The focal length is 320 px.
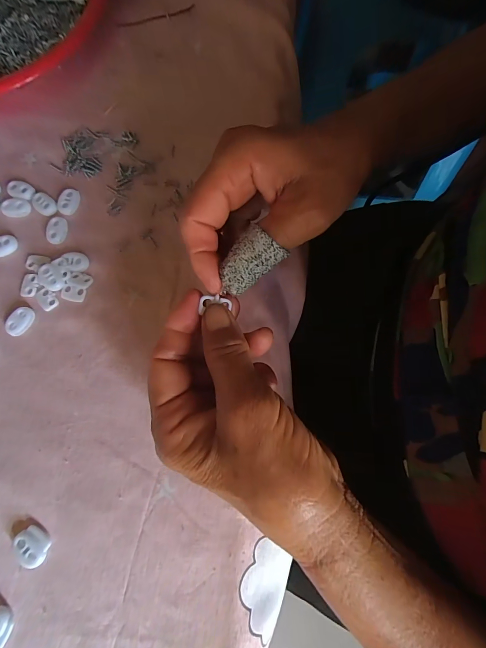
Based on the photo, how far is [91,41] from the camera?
0.286m

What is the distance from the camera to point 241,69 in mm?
291

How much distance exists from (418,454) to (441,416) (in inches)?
1.13

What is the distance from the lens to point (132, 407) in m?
0.218

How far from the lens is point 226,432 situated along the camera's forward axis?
0.463 ft

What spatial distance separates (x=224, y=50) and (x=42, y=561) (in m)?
0.421

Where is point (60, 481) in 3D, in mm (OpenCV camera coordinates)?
(-118, 102, 207)

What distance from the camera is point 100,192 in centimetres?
26.4

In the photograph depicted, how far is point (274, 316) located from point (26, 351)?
18.2 centimetres

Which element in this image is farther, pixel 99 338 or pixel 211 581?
pixel 99 338

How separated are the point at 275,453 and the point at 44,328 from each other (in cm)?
19.6

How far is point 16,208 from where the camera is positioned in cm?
25.7

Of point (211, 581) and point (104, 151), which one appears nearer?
point (211, 581)

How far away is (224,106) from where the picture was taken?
0.931ft

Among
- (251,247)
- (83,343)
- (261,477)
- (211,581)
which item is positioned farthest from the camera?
(83,343)

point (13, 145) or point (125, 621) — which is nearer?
point (125, 621)

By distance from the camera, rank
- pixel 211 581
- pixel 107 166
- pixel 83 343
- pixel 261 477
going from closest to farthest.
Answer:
pixel 261 477 → pixel 211 581 → pixel 83 343 → pixel 107 166

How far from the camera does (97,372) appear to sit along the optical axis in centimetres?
22.6

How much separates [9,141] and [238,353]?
285mm

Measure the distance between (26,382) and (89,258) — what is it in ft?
0.331

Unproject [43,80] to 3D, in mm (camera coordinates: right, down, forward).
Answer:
(-176, -215, 282)

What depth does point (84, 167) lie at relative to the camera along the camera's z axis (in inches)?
10.54

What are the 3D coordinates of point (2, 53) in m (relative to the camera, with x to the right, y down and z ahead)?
(-0.216, -0.243, 0.287)
